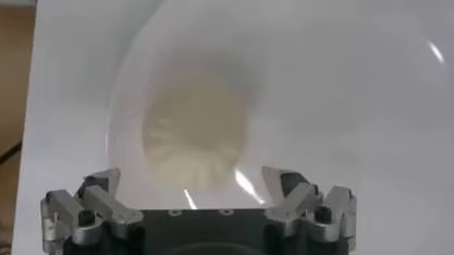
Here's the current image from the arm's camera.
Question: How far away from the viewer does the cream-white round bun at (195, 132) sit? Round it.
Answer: 0.28 m

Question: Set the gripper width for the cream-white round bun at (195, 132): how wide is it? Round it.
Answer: 0.08 m

